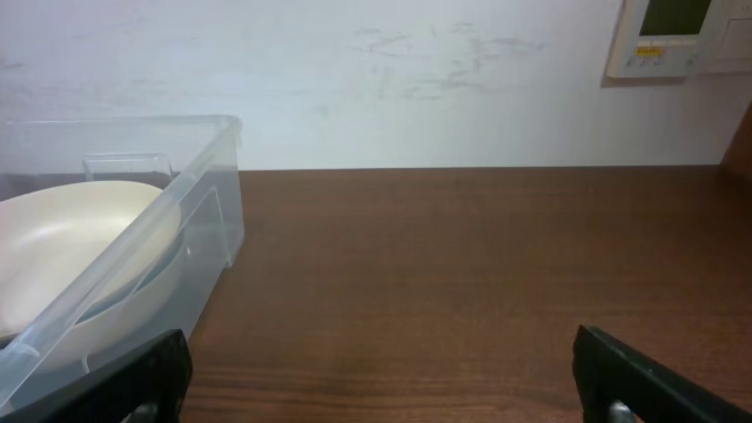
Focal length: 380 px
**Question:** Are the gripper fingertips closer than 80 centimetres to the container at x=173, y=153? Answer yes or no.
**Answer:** Yes

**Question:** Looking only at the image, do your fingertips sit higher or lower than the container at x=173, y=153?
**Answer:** Lower

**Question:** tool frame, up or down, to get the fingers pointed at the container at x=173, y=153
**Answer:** Down

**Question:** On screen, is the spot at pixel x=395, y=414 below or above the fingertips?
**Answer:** Below

